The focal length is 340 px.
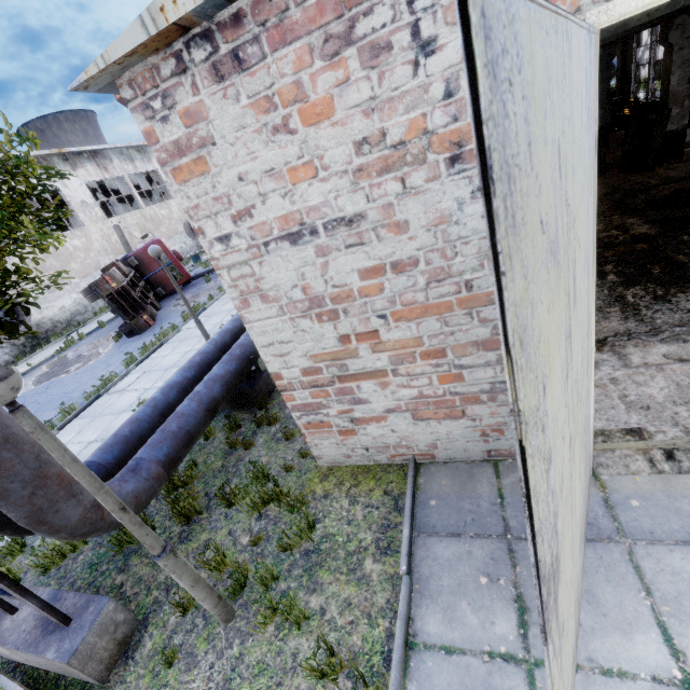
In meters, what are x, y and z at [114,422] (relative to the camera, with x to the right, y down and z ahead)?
(-5.91, 1.98, 8.86)

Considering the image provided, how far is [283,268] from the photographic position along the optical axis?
360 centimetres

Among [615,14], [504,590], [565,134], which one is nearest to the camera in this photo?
[565,134]

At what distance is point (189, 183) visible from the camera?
131 inches

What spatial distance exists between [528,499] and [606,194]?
13.8m

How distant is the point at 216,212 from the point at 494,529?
4.37 m

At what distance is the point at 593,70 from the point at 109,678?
21.7 ft

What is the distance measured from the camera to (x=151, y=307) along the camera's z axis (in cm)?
1733

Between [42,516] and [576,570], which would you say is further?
[42,516]

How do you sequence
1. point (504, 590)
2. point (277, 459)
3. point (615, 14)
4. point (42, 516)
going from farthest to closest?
point (277, 459) → point (42, 516) → point (504, 590) → point (615, 14)

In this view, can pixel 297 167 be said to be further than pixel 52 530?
No

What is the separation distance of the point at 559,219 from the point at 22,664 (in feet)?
22.7

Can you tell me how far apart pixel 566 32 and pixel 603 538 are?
13.2 ft

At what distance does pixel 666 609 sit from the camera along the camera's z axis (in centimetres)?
275

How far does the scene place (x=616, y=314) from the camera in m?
5.85

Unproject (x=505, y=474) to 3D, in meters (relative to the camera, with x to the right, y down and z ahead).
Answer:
(1.93, 1.57, 4.17)

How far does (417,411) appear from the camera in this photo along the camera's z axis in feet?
13.9

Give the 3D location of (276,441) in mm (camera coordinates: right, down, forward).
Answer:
(-1212, 1709, 6109)

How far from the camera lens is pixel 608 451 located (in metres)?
3.90

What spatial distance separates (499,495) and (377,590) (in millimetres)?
1702

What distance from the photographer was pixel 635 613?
2.79m

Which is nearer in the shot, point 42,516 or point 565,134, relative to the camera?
point 565,134

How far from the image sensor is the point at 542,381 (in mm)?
856
